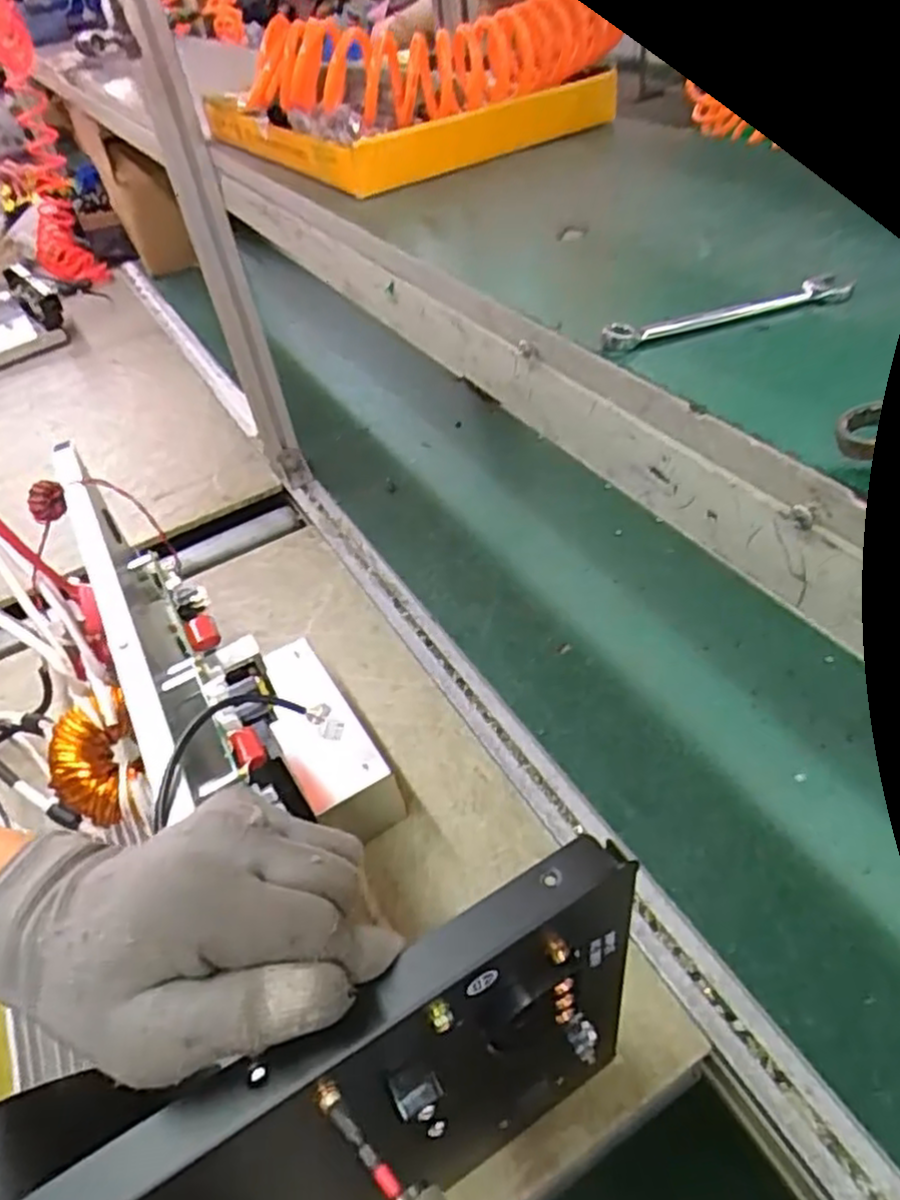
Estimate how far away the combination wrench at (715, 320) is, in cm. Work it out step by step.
Edges: (600, 343), (854, 285)
Physical span parallel to the image plane ~ 12.8 cm
Span in the image = sqrt((854 - 600)**2 + (343 - 285)**2) = 261 px
Focal length ~ 730 px
Depth = focal length * physical span / span in the image = 730 * 12.8 / 261 = 35.8 cm
